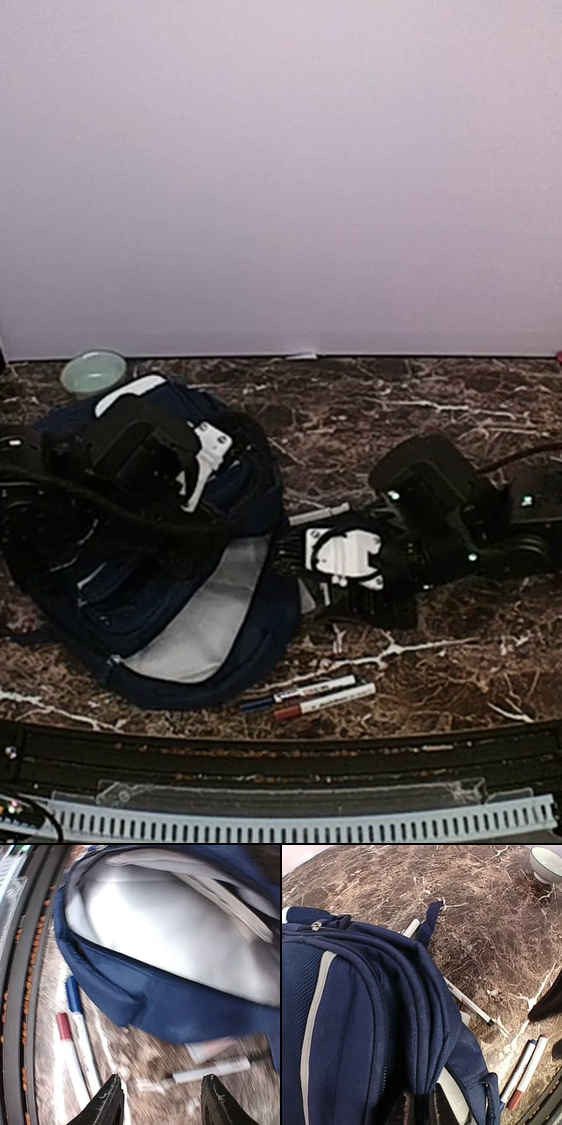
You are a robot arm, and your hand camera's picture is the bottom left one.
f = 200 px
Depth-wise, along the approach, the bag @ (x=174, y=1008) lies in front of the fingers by 76 mm.
